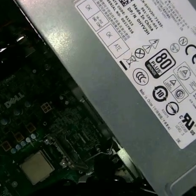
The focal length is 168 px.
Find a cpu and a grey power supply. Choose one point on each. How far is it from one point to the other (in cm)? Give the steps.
Cpu: at (37, 167), depth ≈ 20.2 cm
Grey power supply: at (146, 56), depth ≈ 7.3 cm
Difference across the image ≈ 13.6 cm
Depth difference = 20.2 − 7.3 = 12.9 cm
Distance = √(difference across the image² + depth difference²) = √(13.6² + 12.9²) = 18.7 cm
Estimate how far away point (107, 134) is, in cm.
21.4
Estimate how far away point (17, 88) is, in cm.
20.9
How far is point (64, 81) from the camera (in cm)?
21.3
